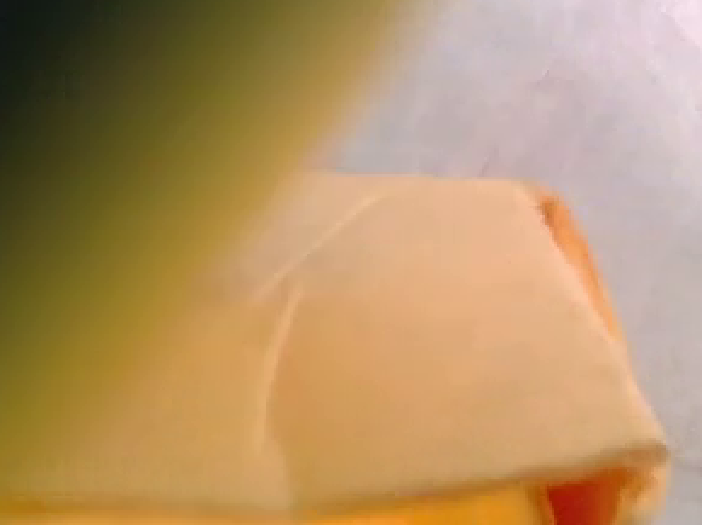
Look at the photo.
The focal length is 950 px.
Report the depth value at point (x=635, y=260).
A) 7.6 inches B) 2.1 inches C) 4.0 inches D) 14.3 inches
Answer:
A
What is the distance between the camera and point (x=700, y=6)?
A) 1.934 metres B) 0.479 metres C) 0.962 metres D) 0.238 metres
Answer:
D
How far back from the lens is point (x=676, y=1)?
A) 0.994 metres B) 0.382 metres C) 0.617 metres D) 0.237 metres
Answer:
D
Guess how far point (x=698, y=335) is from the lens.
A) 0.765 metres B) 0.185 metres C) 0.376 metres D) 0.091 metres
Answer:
B
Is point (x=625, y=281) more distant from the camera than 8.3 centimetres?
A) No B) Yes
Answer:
B
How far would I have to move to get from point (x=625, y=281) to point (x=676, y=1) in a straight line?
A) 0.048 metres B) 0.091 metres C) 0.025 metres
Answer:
B
